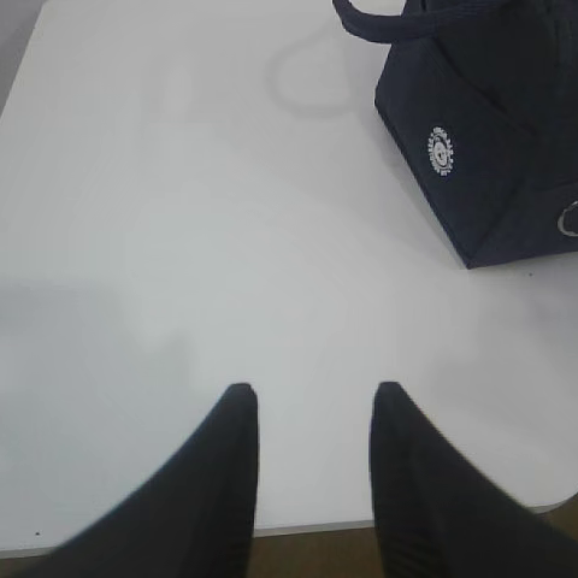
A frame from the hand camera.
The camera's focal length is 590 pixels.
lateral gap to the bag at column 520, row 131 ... Right: 9.9 centimetres
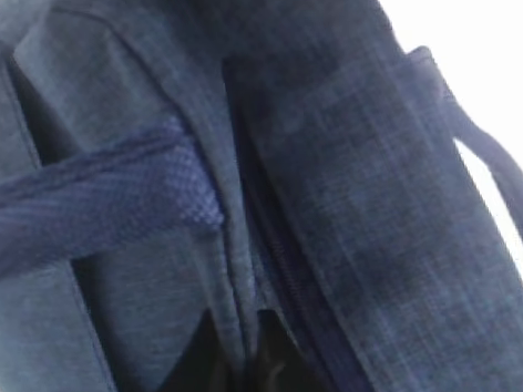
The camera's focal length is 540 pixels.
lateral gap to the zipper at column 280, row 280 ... Right: 1.0 centimetres
